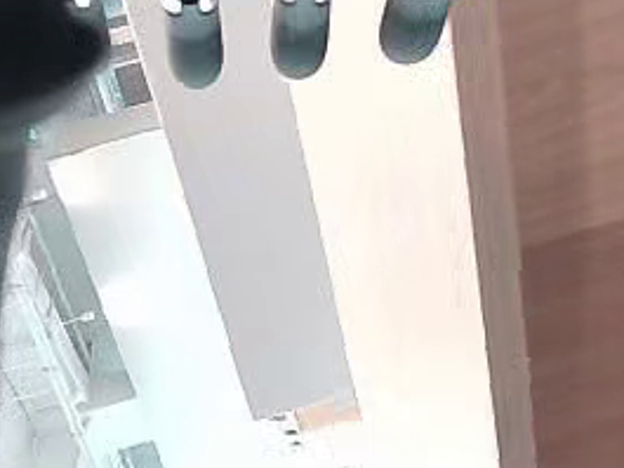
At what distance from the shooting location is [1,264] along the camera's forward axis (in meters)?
0.07

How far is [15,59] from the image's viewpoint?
0.05m

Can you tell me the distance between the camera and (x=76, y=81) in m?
0.06

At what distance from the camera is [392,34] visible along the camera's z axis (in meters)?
0.20

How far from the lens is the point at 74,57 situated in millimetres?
59
